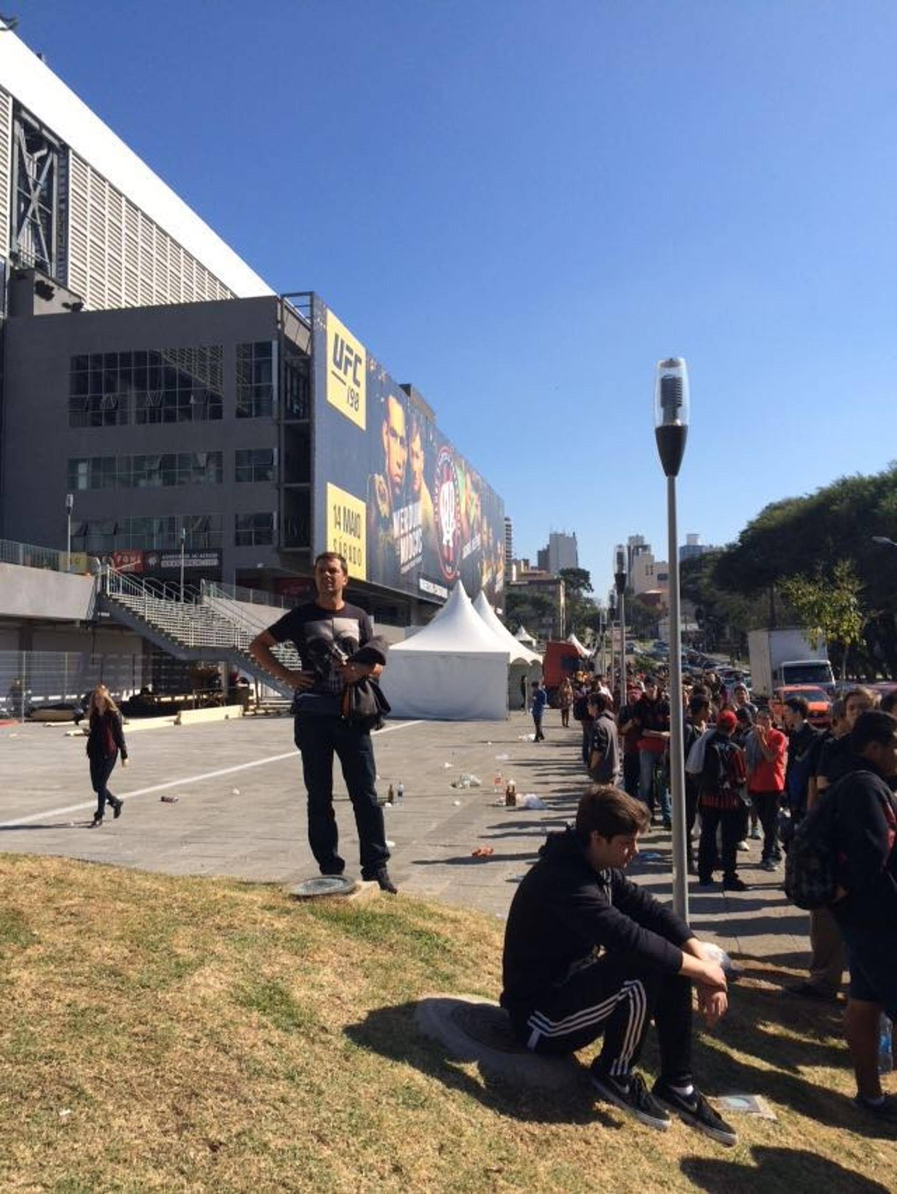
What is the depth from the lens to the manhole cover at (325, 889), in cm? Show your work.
Opposite edges: (290, 889), (360, 885)
Actual size across the view ≈ 37.4 cm
Size in pixels = √((360 - 290)² + (889 - 885)²) = 70 px
Focal length ≈ 960 px
Depth = focal length × actual size / size in pixels = 960 × 37.4 / 70 = 512.9 cm
